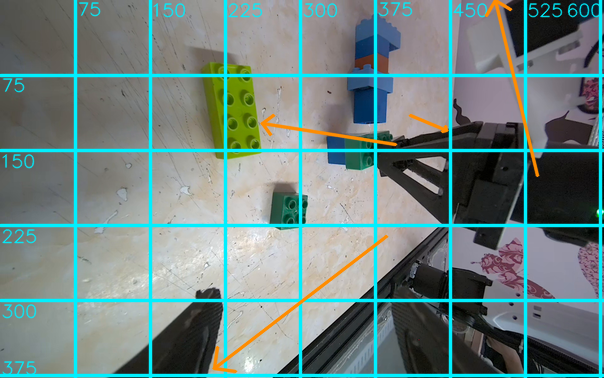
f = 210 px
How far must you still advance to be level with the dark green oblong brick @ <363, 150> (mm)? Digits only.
140
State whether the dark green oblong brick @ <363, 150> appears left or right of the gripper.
right
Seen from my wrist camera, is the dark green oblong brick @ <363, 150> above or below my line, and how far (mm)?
up: 19
